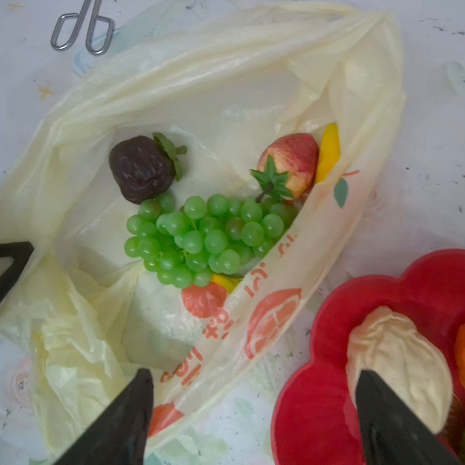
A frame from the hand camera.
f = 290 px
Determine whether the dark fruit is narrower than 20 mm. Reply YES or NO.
NO
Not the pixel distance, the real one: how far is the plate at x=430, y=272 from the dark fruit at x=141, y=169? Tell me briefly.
roughly 252 mm
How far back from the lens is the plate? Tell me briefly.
221 mm or so.
